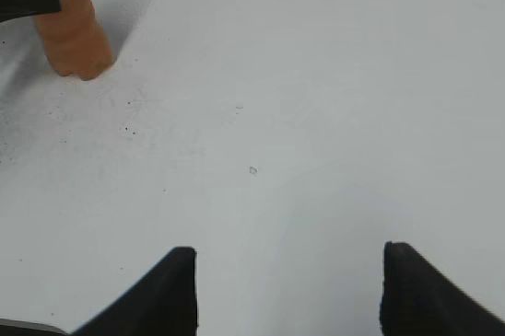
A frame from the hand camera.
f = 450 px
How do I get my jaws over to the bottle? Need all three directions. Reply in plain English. Expressed in the hand's own frame, the displacement to the bottle is 0.20 metres left, 0.02 metres up and 0.35 metres forward.
